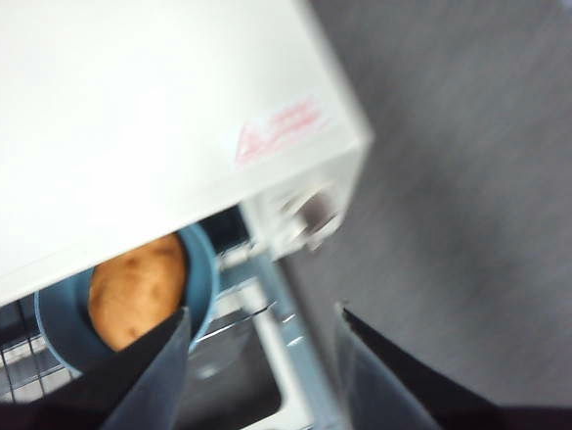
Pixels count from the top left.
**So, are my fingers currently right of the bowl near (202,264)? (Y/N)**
Y

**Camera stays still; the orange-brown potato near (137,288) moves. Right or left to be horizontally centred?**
right

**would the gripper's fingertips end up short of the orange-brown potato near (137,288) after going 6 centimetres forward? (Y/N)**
Y

